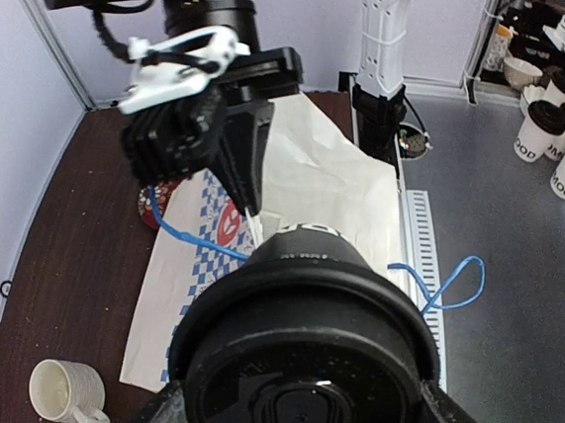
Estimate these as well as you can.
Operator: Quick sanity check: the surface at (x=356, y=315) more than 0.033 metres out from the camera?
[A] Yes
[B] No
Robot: [A]
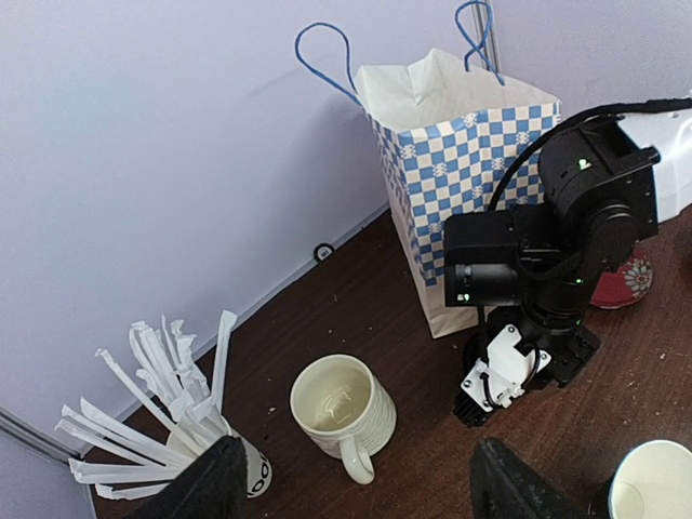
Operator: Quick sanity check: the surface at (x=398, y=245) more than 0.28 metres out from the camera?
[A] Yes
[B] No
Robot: [A]
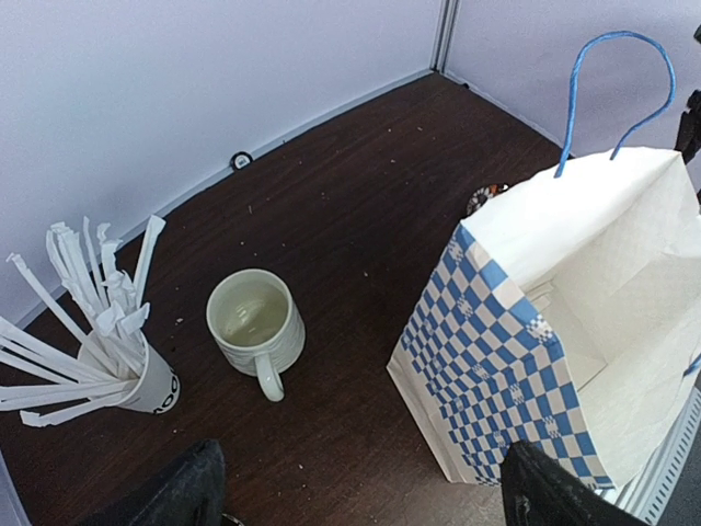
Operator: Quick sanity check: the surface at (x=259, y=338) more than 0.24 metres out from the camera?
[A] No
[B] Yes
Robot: [B]
